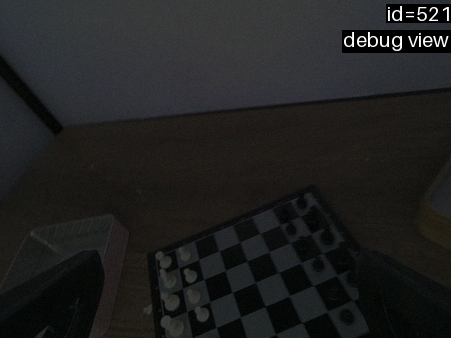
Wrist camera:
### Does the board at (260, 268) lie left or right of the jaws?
Right

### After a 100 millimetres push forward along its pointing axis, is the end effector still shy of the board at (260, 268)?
Yes

